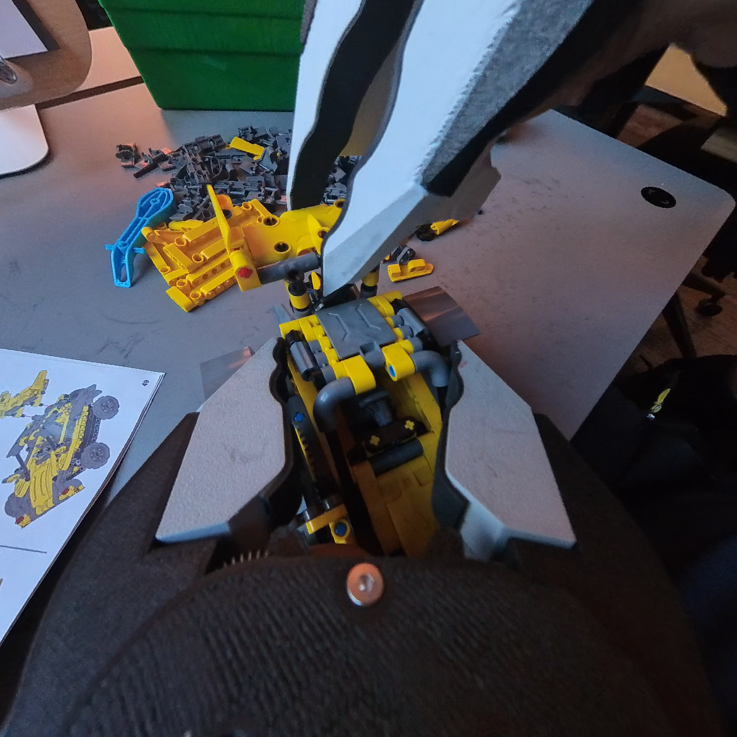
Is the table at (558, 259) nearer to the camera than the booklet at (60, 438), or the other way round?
booklet

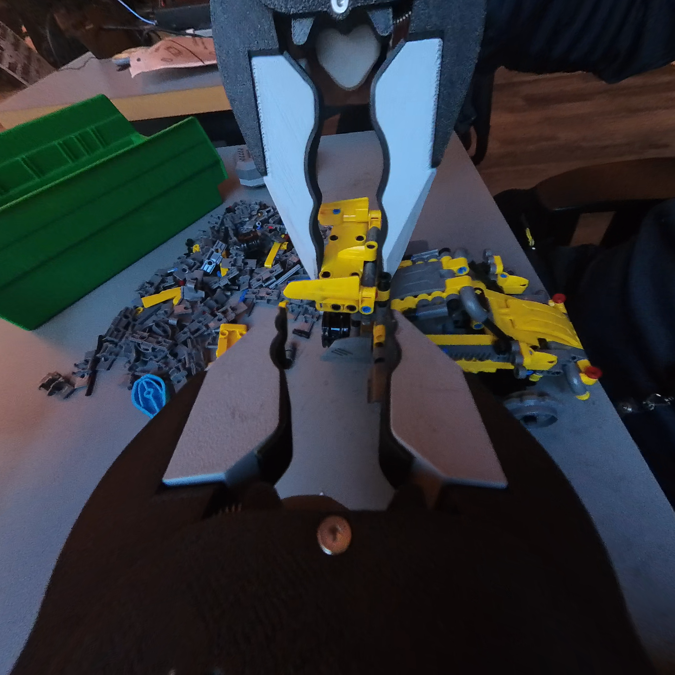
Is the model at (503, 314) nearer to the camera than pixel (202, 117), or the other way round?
model at (503, 314)

